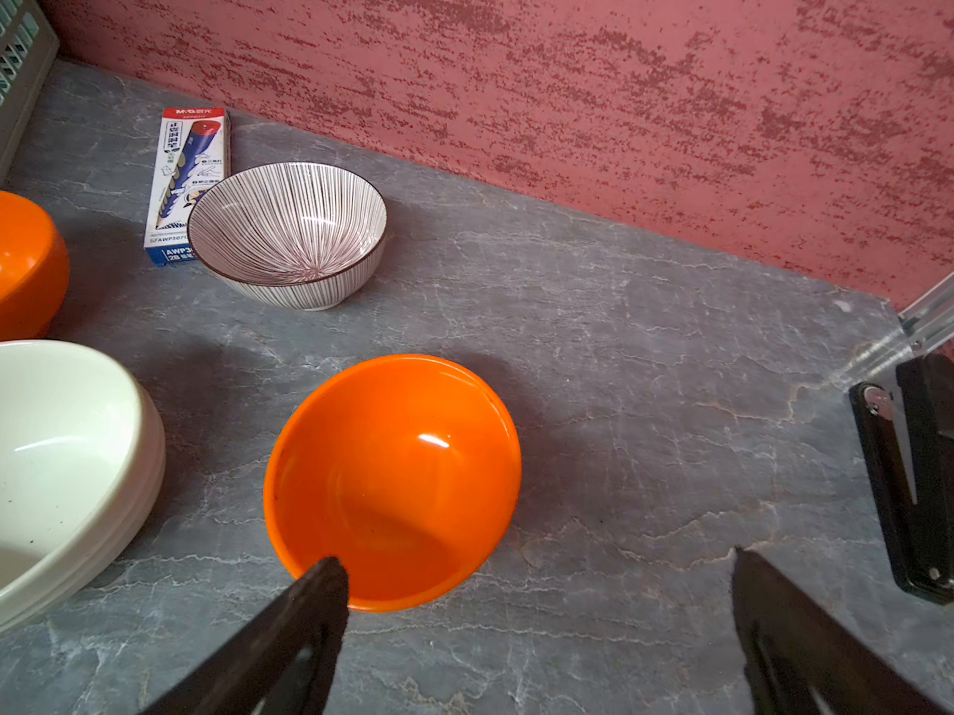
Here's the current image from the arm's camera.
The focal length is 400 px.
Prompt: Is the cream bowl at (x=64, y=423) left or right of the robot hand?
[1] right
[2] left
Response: 2

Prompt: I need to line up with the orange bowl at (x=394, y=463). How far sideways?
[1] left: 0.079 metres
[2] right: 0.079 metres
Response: 1

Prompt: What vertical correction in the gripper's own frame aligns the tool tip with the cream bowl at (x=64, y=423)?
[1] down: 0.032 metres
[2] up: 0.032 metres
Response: 1

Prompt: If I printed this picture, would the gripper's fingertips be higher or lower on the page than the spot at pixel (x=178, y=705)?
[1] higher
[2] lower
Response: 1

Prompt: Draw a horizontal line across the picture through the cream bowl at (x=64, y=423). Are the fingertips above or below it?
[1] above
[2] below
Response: 2

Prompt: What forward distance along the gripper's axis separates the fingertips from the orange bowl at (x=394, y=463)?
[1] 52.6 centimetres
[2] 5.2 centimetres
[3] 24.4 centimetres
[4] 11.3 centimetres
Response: 4

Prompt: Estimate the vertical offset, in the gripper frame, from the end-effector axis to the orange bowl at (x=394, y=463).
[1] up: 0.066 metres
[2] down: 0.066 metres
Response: 2

